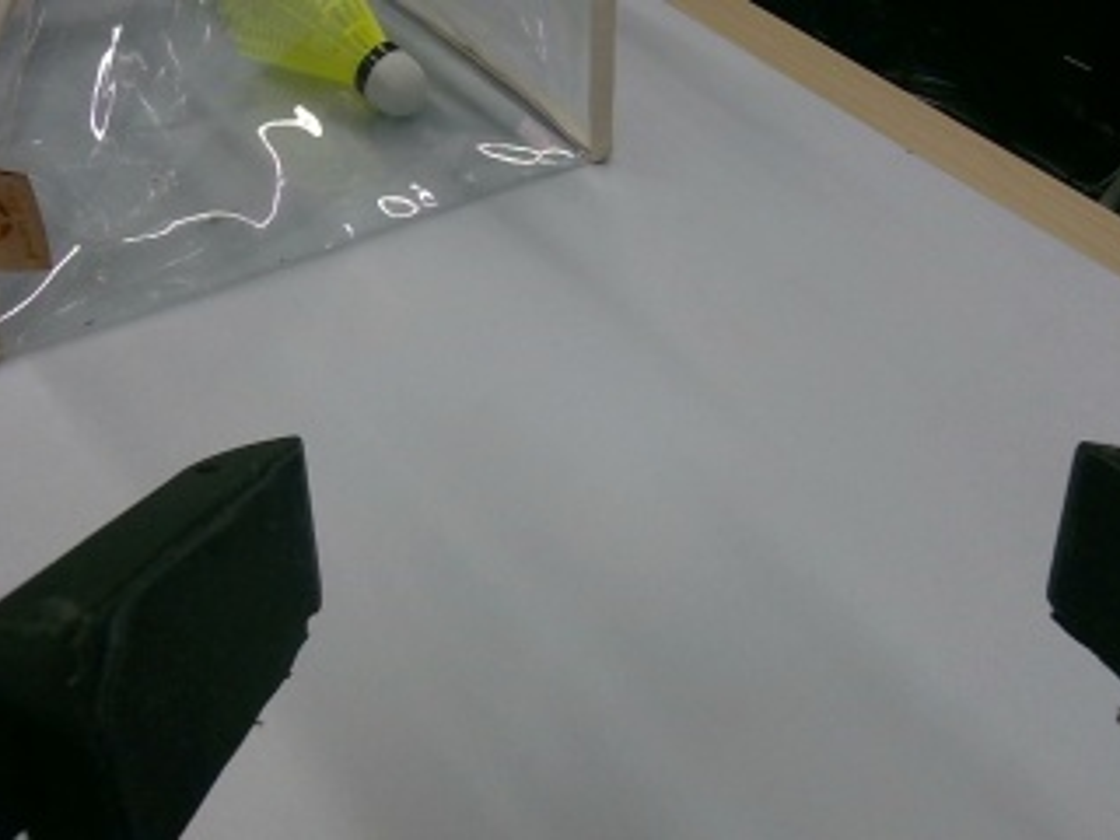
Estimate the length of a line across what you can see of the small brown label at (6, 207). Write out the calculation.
Physical size ≈ 3.0 cm
Endpoints: (0, 168), (18, 271)
Apparent size = sqrt((18 - 0)^2 + (271 - 168)^2) = 105 px
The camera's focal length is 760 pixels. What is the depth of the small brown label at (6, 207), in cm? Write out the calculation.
Depth = focal length * physical size / apparent size = 760 * 3.0 / 105 = 21.7 cm
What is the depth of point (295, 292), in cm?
26.7
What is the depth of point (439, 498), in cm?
22.4
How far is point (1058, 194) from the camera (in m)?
0.420
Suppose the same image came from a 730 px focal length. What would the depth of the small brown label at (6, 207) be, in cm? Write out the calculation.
Depth = focal length * physical size / apparent size = 730 * 3.0 / 105 = 20.9 cm
